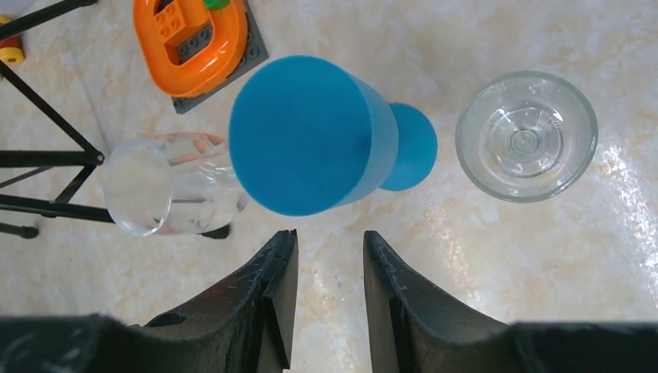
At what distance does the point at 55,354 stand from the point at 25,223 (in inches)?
28.51

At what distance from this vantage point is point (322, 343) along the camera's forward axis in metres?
0.40

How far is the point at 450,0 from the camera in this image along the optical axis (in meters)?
0.33

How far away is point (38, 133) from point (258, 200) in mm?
531

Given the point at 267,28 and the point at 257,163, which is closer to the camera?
the point at 257,163

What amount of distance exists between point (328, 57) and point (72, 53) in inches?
14.94

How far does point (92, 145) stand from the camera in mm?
490

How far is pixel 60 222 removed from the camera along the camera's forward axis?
1.882 ft

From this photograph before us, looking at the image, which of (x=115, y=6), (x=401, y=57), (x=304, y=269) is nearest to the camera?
(x=401, y=57)

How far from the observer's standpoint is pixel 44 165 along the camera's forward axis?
1.456ft

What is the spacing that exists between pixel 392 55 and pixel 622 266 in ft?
0.78

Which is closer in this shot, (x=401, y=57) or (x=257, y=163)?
(x=257, y=163)

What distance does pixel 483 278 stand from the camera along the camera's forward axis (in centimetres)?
32.8

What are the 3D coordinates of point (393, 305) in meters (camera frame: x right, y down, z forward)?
(0.013, 0.024, 0.082)

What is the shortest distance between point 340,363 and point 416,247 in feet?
0.46

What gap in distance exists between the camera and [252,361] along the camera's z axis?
0.07 metres

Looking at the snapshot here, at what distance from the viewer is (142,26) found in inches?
17.25

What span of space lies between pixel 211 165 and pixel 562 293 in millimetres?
271

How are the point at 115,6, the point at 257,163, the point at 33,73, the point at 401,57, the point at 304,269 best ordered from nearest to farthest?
the point at 257,163 → the point at 401,57 → the point at 304,269 → the point at 115,6 → the point at 33,73

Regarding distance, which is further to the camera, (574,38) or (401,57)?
(401,57)

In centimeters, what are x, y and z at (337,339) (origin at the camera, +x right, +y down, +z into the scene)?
(0.8, 14.6, 39.3)

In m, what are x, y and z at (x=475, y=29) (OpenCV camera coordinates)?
(0.116, -0.124, 0.318)

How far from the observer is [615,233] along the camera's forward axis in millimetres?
285
